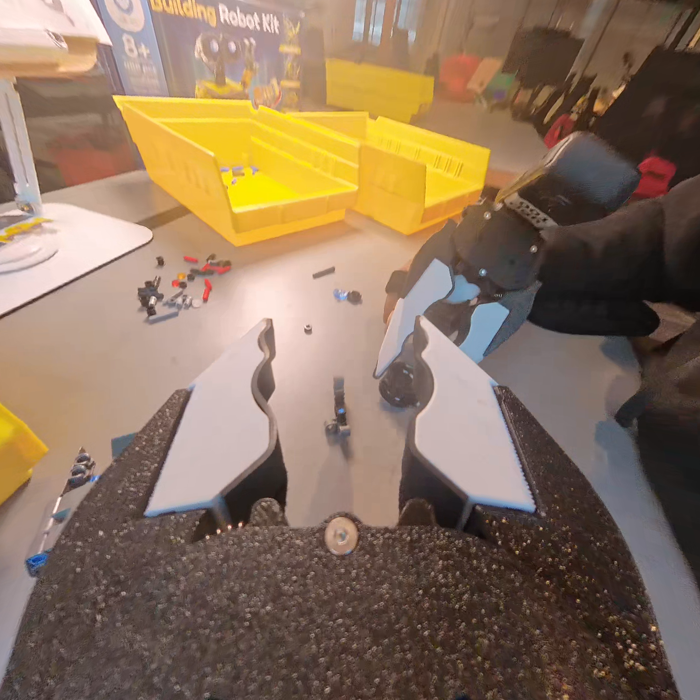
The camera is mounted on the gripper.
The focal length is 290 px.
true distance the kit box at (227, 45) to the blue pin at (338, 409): 622 mm
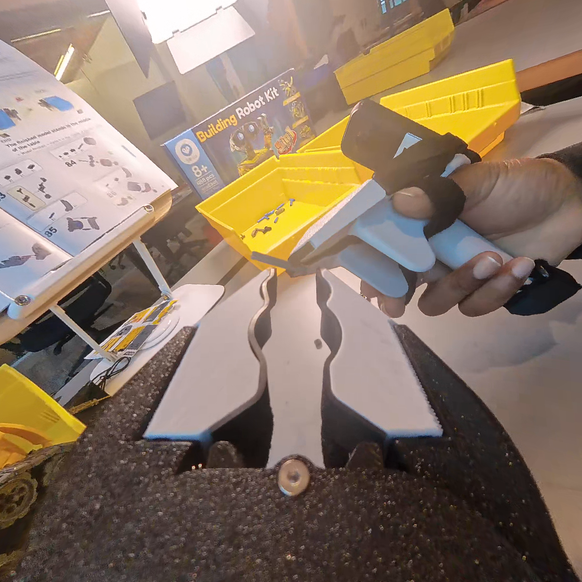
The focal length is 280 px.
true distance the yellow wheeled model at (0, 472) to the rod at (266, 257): 299 mm
